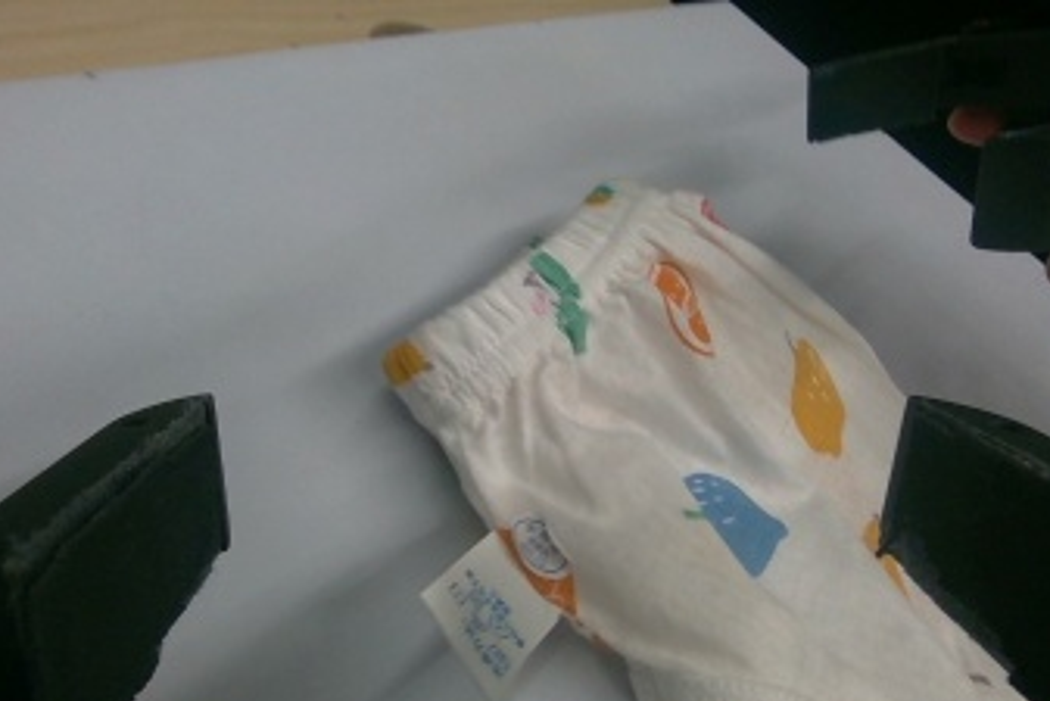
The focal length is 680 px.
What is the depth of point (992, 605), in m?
0.073
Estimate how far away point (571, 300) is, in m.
0.156
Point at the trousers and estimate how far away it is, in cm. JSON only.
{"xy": [705, 468], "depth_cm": 16.1}
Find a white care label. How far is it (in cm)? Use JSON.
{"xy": [487, 612], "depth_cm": 12.7}
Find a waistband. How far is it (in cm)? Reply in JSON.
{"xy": [565, 288], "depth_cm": 15.6}
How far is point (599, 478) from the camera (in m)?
0.146
